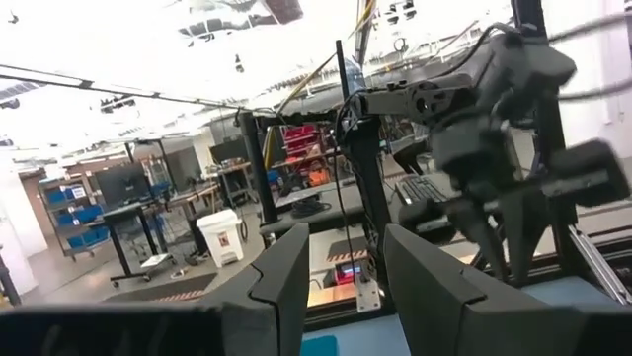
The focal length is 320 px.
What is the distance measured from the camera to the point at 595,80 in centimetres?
313.4

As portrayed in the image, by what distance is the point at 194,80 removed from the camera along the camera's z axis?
4.682 meters

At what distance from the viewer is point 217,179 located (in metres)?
5.187

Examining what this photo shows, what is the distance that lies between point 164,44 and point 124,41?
1.317ft

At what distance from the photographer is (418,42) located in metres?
4.517

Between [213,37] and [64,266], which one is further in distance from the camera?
[64,266]

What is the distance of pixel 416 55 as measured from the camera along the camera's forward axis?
15.002 feet

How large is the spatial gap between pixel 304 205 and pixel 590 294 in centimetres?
81.6

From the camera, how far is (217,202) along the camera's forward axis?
5.104 metres

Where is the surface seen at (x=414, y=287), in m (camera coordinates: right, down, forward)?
(0.024, 0.027, 0.080)

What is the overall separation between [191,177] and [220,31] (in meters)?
2.399

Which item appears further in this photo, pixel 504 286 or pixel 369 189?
pixel 369 189

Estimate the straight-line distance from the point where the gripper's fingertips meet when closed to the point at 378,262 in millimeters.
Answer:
578

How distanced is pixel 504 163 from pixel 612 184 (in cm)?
7.6

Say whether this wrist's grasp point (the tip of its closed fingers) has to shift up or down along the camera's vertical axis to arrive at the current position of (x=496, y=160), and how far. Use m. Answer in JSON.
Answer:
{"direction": "up", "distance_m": 0.037}

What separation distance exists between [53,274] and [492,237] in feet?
20.578

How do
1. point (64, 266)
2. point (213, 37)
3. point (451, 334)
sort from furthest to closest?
point (64, 266) > point (213, 37) > point (451, 334)

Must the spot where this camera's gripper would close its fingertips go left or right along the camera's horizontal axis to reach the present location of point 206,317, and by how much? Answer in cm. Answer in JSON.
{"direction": "left", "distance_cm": 2.2}

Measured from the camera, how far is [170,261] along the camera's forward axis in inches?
175.35

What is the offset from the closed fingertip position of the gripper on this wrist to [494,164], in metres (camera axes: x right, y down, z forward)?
(0.150, -0.034, 0.181)

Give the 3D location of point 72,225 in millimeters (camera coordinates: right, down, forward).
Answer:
(-3746, 684, 4814)

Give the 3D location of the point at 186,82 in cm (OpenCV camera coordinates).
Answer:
(-194.4, -143.9, 466.4)

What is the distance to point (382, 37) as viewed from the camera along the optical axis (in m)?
4.458

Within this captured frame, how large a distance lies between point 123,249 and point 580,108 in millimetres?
5776

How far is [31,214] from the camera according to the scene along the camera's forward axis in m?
4.641

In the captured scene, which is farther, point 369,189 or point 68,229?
point 68,229

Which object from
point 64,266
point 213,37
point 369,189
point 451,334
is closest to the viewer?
point 451,334
